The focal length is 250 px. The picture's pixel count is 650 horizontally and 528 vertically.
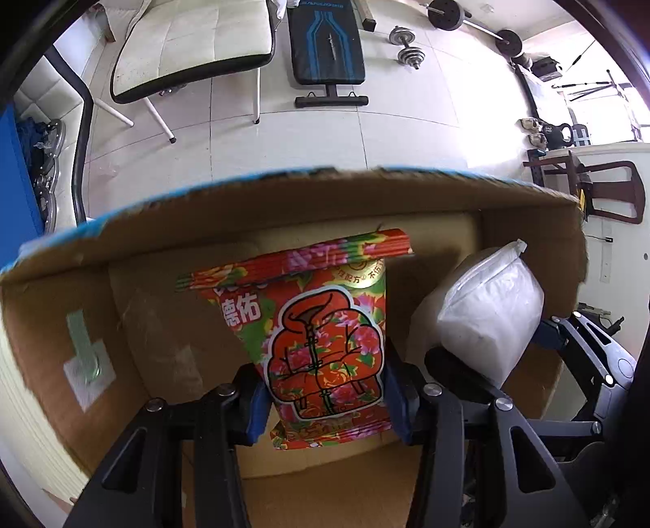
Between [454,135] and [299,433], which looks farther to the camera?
[454,135]

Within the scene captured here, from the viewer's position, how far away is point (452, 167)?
1.002 meters

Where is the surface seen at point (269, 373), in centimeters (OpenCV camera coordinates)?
(-2.5, 3.9, 9.2)

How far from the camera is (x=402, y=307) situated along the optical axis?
18.8 centimetres

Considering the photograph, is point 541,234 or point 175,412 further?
point 541,234

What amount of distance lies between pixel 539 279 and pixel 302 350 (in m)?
0.187

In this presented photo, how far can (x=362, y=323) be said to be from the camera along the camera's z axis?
0.299ft

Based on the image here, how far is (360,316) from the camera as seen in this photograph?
3.56 inches

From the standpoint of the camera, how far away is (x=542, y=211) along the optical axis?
13.5 cm

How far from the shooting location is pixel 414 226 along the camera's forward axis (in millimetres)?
180

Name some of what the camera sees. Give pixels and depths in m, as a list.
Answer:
- red pack (325, 345): 0.091 m

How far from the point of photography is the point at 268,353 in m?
0.090

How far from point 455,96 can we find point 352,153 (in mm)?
754

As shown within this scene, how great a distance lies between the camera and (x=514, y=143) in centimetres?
110.3

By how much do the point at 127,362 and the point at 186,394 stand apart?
61mm

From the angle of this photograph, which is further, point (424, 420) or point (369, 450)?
point (369, 450)

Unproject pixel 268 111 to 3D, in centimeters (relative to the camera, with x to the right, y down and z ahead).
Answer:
(-23.8, -61.0, 76.3)

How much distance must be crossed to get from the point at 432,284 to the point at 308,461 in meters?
0.260
